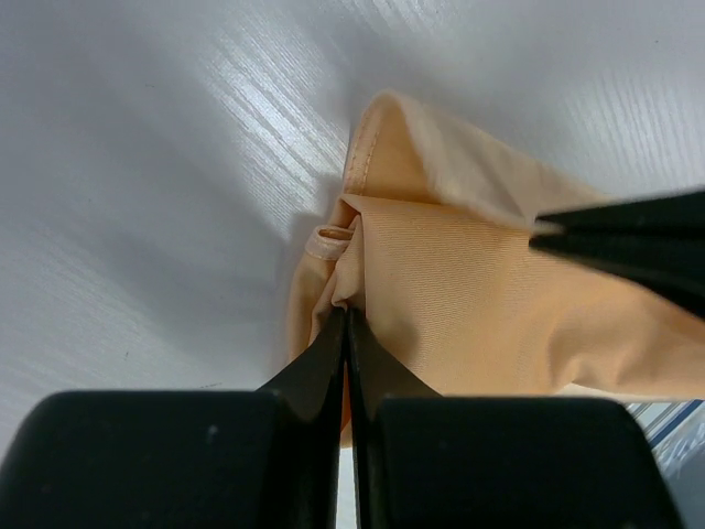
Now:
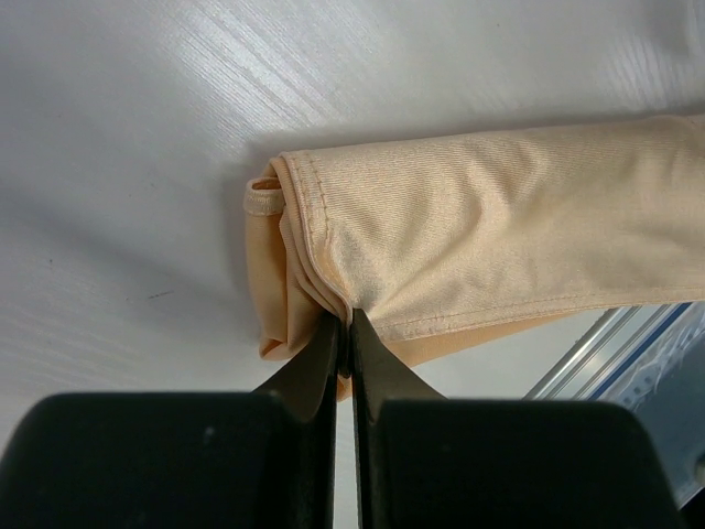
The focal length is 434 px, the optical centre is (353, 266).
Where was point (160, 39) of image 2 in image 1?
[249, 189]
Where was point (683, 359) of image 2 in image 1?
[680, 470]
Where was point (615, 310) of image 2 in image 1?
hidden
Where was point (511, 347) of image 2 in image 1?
hidden
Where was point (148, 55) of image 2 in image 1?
[238, 201]
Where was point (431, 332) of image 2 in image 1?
hidden
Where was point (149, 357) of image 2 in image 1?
hidden
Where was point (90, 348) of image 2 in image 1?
hidden
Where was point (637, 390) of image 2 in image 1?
hidden
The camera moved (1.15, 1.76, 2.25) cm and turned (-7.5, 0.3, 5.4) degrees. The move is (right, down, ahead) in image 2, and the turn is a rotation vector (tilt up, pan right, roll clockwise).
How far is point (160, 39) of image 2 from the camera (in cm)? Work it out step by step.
Same point in image 1: (249, 189)
Lens distortion: small
With the camera's turn undone = (249, 189) rotated by (7.5, -0.3, -5.4) degrees = (234, 139)
Parallax in y = 139 − 39 = 100 px
Pixels from centre = 139 − 266 = -127 px
Depth = (focal length × move down − pixels from centre × move ahead) ÷ parallax = (434 × 1.76 − (-127) × 2.25) ÷ 100 = (763.84 − (-285.75)) ÷ 100 = 1049.59 ÷ 100 = 10.5 cm
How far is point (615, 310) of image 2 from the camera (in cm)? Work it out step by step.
Same point in image 1: hidden, so can't triangulate
Depth by eye ≈ 25.7 cm
